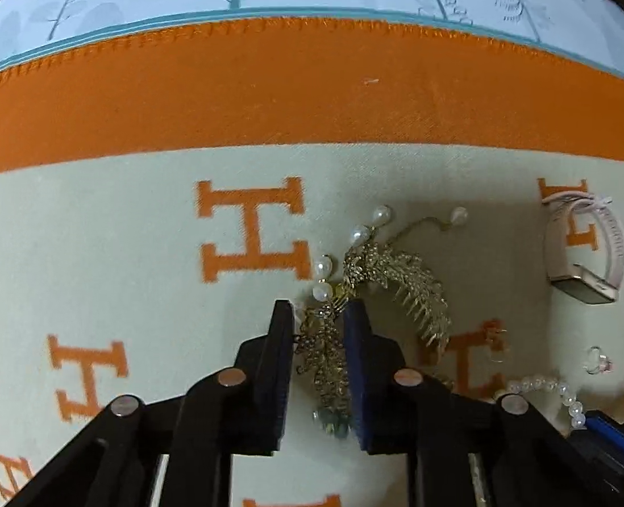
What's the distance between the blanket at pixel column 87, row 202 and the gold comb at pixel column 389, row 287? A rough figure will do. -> Roughly 6 inches.
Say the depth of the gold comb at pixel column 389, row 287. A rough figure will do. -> About 6 inches from the camera.
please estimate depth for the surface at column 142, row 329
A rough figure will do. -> Close to 5 inches.
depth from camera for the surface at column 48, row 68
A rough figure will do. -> Close to 6 inches.
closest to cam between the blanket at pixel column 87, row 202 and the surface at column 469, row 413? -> The surface at column 469, row 413, I think.
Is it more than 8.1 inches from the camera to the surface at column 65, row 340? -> Nope.
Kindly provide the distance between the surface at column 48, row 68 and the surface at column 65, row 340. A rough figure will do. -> The distance is about 6 inches.
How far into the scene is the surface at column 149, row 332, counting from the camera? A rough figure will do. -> About 5 inches.
